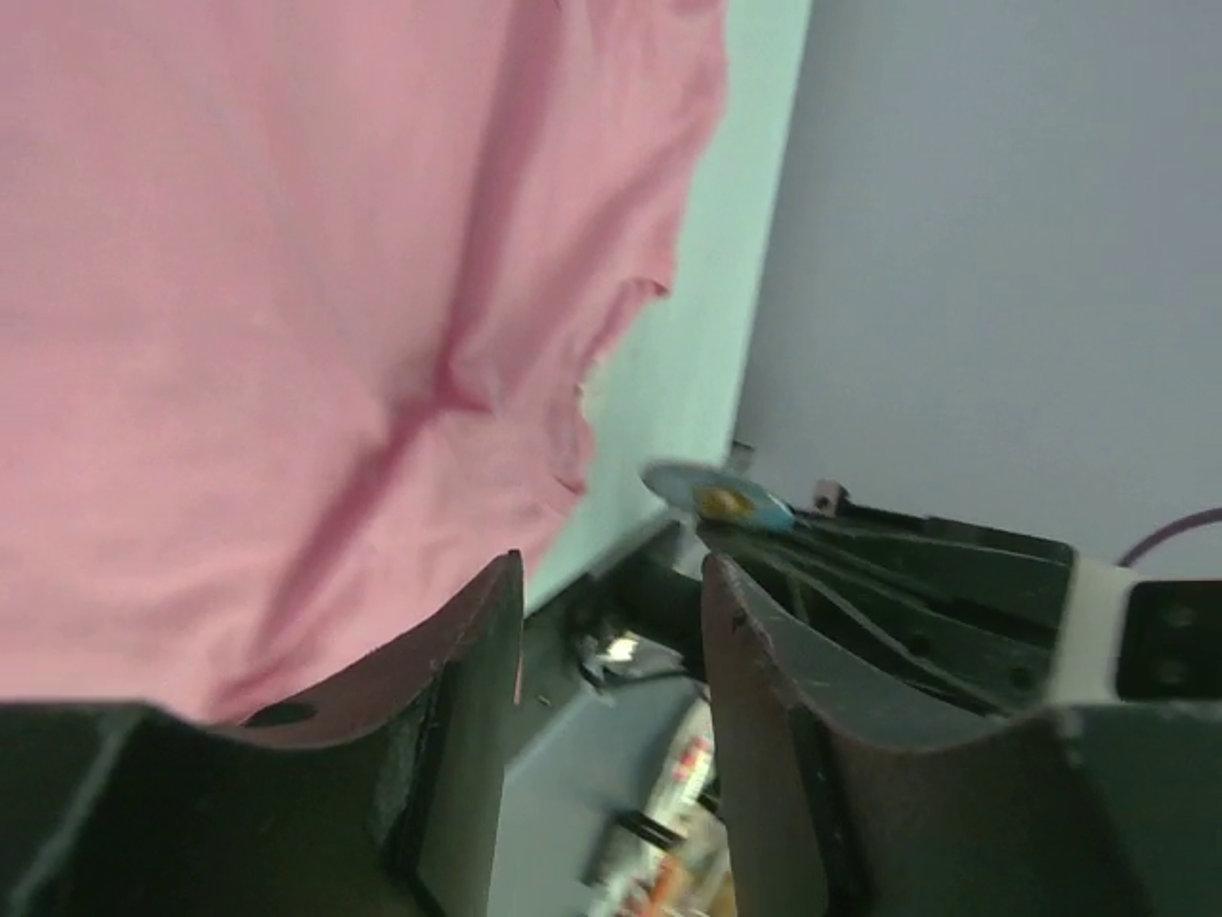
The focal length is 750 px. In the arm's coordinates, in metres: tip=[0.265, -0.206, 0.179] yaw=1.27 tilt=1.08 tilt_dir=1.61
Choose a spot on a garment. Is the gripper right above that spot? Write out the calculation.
Garment: pixel (329, 247)
Going straight down, the gripper lands at: (113, 373)
Gap right in the image ≈ 0.088 m
Gap up in the image ≈ 0.014 m
Image right, in the arm's axes = (cos(yaw), sin(yaw)) = (cos(1.27), sin(1.27)) = (0.296, 0.955)
Image up, in the arm's axes = (-sin(yaw), cos(yaw)) = (-0.955, 0.296)
Move = gap right · image right + gap up · image up = 0.088 · (0.296, 0.955) + 0.014 · (-0.955, 0.296) = (0.013, 0.088) m
Goal = tip + move = (0.265, -0.206) + (0.013, 0.088) = (0.278, -0.118) m
Length of the move = √(0.013² + 0.088²) = 0.089 m
Lined up (within 0.02 m)? 0.089 ≥ 0.02, so no
